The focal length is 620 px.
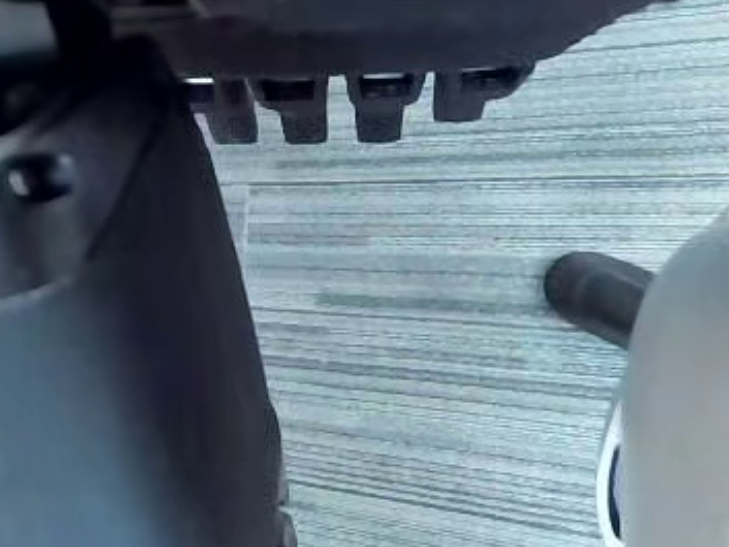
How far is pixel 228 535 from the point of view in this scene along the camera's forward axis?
0.233ft

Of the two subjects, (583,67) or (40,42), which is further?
(583,67)

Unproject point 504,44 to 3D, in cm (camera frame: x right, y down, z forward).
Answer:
(1.6, -2.7, 7.2)

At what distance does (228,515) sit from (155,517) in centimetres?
1.1

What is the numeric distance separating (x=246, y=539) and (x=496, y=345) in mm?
553

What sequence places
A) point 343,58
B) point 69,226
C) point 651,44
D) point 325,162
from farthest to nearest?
1. point 325,162
2. point 651,44
3. point 343,58
4. point 69,226

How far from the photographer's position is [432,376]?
62.5 centimetres

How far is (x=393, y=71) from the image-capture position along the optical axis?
7.9 cm

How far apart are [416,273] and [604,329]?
0.177 m

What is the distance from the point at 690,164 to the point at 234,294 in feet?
1.911

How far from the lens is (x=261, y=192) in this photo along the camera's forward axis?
2.230ft

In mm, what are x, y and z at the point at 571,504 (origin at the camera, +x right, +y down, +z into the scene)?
(181, 203, 590)

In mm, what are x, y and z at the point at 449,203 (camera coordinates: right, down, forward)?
(83, -70, 622)

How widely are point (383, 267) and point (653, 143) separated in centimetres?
27.0

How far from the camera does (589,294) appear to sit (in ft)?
1.779

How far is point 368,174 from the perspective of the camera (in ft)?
2.117

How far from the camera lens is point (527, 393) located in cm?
60.1

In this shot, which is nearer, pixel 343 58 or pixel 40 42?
pixel 40 42

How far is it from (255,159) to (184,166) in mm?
638

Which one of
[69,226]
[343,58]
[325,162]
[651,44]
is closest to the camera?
[69,226]

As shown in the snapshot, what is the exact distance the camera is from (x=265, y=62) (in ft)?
0.242

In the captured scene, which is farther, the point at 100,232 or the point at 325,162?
the point at 325,162

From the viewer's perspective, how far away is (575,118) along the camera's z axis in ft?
1.940
